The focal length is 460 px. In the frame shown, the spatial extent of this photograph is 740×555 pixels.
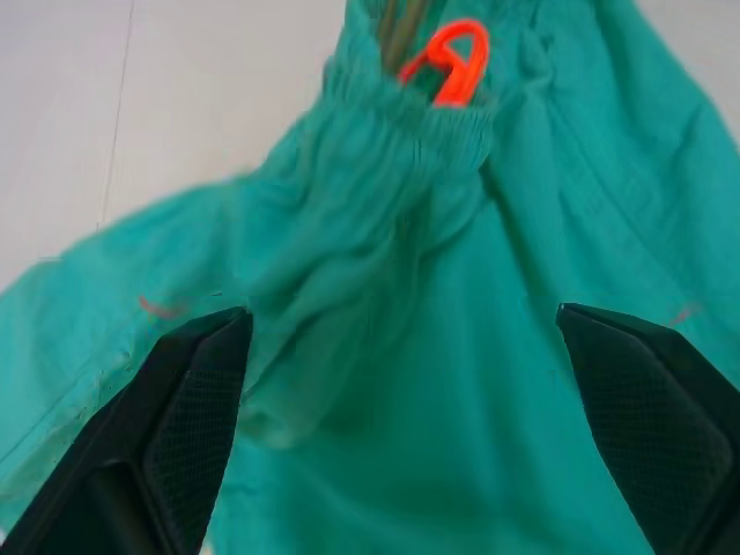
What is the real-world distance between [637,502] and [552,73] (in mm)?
161

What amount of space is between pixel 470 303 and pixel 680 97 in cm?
11.7

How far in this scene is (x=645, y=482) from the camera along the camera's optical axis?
74 millimetres

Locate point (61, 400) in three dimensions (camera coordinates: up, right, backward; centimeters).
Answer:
(-4.6, -11.6, -17.0)

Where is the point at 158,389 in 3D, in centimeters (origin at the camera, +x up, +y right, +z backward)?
(-1.6, -3.1, -6.6)

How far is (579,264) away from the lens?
6.48 inches

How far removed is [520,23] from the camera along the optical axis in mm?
192

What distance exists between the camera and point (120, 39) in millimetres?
325

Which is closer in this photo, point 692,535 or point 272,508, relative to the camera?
point 692,535

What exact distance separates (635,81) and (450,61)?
3.11 inches

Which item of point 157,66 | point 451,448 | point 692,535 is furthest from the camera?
point 157,66

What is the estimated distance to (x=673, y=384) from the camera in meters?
0.067

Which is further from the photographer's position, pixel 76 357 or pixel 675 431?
pixel 76 357

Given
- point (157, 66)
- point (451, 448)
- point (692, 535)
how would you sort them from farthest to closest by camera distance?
point (157, 66), point (451, 448), point (692, 535)

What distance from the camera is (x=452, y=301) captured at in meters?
0.161

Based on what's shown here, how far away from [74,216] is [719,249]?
1.091ft

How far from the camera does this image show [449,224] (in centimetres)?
16.0

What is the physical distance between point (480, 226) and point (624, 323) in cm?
8.6

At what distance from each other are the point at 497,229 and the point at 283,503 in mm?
120

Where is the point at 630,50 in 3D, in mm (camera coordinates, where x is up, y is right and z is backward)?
(94, 105, -183)

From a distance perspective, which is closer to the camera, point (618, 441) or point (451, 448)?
point (618, 441)

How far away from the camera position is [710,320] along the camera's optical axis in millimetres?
150

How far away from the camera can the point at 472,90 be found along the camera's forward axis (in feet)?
0.523
